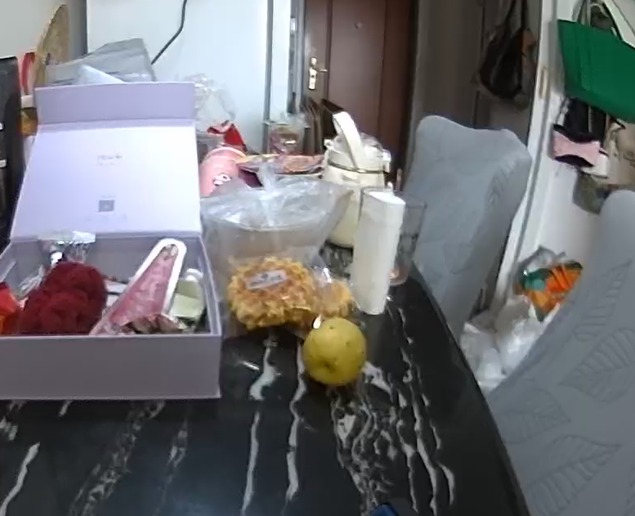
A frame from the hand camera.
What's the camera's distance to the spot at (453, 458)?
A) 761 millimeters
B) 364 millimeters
B
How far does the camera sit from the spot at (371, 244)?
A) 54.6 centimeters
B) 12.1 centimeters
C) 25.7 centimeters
A
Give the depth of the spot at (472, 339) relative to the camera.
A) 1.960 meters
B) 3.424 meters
A
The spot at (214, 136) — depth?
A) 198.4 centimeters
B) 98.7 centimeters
B
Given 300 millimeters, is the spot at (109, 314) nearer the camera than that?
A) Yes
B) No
B
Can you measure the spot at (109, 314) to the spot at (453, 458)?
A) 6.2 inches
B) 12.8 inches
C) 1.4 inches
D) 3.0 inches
B
